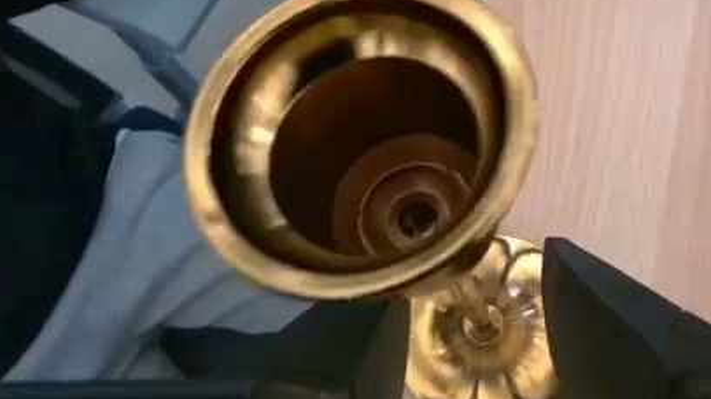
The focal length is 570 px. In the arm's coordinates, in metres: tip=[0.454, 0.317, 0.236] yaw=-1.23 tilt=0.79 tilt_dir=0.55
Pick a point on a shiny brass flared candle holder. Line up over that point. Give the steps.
Shiny brass flared candle holder: pixel (372, 154)
Spot straight below the gripper: (512, 321)
Offset right in the picture ≈ -0.018 m
Offset up in the picture ≈ 0.018 m
Picture right, in the arm's axes = (cos(yaw), sin(yaw)) = (cos(-1.23), sin(-1.23)) = (0.334, -0.942)
Picture up, in the arm's axes = (-sin(yaw), cos(yaw)) = (0.942, 0.334)
Move = offset right * picture right + offset up * picture up = -0.018 * (0.334, -0.942) + 0.018 * (0.942, 0.334) = (0.011, 0.023) m
Target = tip + move = (0.454, 0.317) + (0.011, 0.023) = (0.465, 0.340) m
Distance to move = sqrt(0.011^2 + 0.023^2) = 0.025 m
Lined up to begin with (within 0.02 m)? 0.025 >= 0.02, so no
